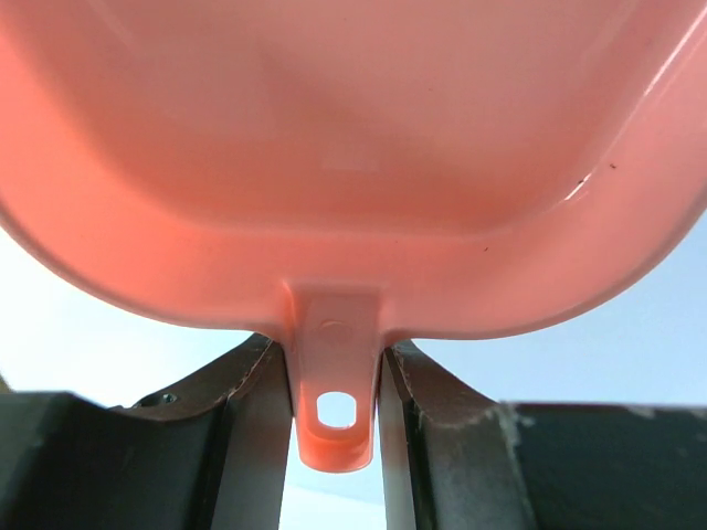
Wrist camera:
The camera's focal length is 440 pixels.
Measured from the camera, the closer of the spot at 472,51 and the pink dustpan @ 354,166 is the spot at 472,51.
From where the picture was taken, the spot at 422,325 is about 109 mm away.
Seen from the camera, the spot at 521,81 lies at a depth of 88 mm.
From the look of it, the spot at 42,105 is 93 mm from the camera.
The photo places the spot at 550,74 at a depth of 86 mm.
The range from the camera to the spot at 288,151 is 106 mm.
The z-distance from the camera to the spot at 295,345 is 112 mm.
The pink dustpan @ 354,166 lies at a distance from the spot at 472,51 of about 36 mm.
